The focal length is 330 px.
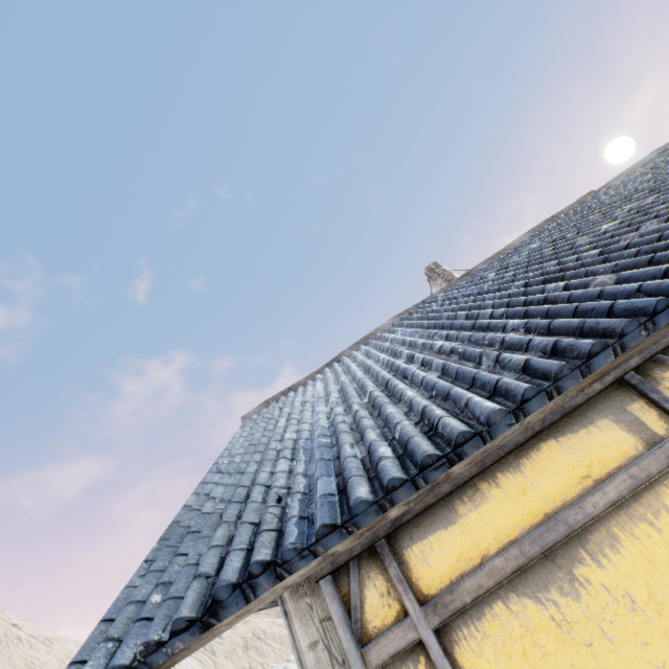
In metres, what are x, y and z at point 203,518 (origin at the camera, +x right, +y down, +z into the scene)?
(-1.01, 1.43, 2.58)

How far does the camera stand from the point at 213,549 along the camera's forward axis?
1.90m

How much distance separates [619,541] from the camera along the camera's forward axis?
1.66m

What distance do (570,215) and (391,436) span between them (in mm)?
5670

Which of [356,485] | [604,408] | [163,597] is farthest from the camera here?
[604,408]

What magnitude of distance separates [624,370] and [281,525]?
2.20m

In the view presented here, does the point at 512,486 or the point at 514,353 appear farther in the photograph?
the point at 514,353

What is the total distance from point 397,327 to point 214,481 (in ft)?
11.7

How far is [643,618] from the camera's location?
1505 millimetres

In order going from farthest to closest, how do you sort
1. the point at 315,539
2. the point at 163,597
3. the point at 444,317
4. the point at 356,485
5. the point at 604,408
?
the point at 444,317, the point at 604,408, the point at 163,597, the point at 356,485, the point at 315,539

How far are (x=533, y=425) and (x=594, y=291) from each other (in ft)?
3.04

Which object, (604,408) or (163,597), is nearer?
(163,597)

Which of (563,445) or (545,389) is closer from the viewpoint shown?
(545,389)

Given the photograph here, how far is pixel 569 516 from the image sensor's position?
1742 millimetres

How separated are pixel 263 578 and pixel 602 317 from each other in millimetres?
2188

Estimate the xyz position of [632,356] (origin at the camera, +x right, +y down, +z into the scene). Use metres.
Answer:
(1.69, 0.13, 1.89)

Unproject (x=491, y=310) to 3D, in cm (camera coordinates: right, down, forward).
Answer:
(141, -21, 300)

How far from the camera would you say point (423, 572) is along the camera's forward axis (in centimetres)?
183

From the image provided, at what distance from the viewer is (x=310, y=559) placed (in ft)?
5.03

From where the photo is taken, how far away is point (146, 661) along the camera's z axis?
1.49m

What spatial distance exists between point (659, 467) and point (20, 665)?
103 m

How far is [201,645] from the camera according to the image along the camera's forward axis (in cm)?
176

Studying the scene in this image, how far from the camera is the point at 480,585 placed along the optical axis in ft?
5.60
